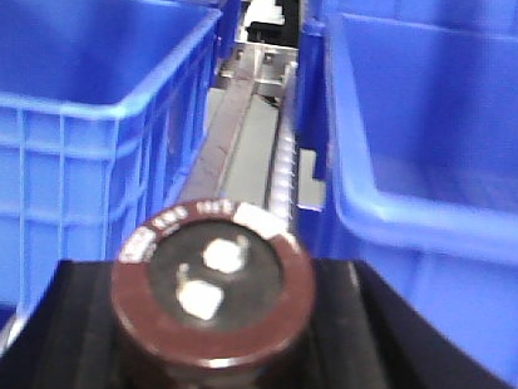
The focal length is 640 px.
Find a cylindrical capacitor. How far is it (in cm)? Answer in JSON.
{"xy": [212, 291], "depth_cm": 9.1}
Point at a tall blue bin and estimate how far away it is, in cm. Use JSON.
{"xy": [468, 178], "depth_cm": 70.8}
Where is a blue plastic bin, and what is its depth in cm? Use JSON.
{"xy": [3, 122], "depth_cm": 37.2}
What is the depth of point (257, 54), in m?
1.175
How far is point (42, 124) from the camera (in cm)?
36.9
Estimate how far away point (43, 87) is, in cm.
80.2
